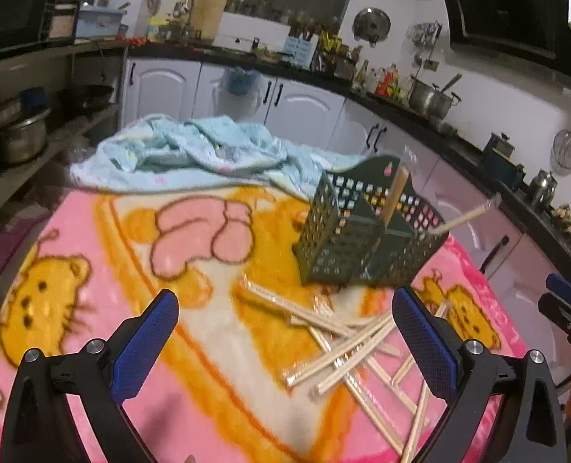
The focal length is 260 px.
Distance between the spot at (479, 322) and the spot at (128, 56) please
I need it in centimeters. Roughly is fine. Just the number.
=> 168
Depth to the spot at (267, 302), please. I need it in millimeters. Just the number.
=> 278
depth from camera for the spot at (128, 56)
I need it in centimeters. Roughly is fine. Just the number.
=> 94
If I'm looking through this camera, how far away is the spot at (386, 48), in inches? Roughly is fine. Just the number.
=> 62
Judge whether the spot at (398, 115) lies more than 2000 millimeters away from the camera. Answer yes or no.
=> no
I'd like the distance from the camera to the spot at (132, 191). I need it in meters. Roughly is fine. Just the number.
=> 0.35
